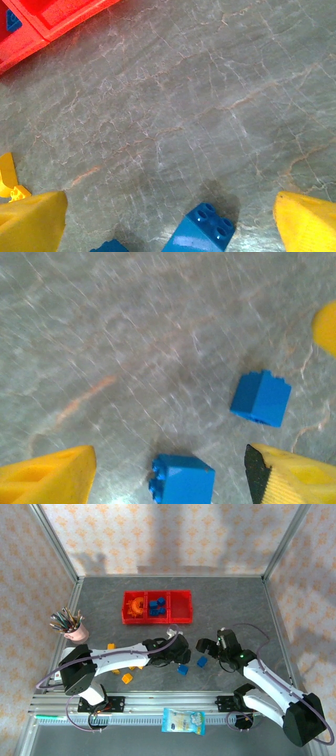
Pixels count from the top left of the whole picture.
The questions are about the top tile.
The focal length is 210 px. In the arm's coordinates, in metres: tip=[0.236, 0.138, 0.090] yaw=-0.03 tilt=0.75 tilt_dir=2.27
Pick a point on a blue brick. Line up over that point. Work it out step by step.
Blue brick: pixel (202, 231)
Spot straight below the gripper: (223, 176)
Gap right in the image ≈ -0.004 m
Gap up in the image ≈ -0.030 m
Image right, in the arm's axes = (cos(yaw), sin(yaw)) = (cos(-0.03), sin(-0.03)) = (1.000, -0.030)
Image up, in the arm's axes = (-sin(yaw), cos(yaw)) = (0.030, 1.000)
Move = gap right · image right + gap up · image up = -0.004 · (1.000, -0.030) + (-0.030) · (0.030, 1.000) = (-0.005, -0.030) m
New position = tip + move = (0.236, 0.138) + (-0.005, -0.030) = (0.231, 0.108) m
Length of the move = √((-0.005)² + (-0.030)²) = 0.030 m
Already lined up (within 0.02 m)? 0.030 ≥ 0.02, so no
